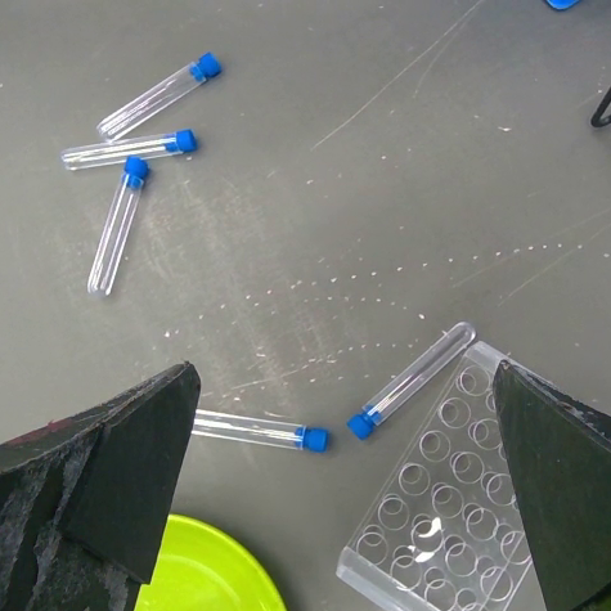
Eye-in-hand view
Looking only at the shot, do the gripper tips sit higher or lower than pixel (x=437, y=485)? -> The gripper tips are higher in the shot.
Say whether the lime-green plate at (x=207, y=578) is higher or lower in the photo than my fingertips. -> The lime-green plate at (x=207, y=578) is lower in the photo.
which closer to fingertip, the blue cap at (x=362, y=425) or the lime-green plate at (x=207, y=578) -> The blue cap — that one's closer.
